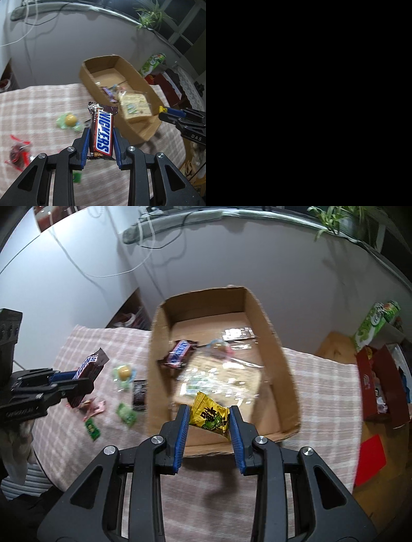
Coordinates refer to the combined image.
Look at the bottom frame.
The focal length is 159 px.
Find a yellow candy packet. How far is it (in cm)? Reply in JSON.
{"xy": [209, 416], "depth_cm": 12.0}
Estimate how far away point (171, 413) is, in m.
0.224
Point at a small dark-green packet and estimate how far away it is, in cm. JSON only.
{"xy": [92, 427], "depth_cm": 22.3}
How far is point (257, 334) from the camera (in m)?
0.260
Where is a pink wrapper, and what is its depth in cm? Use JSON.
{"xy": [97, 408], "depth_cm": 24.2}
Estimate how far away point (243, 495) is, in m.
0.158
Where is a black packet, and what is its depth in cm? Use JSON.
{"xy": [139, 394], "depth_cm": 24.1}
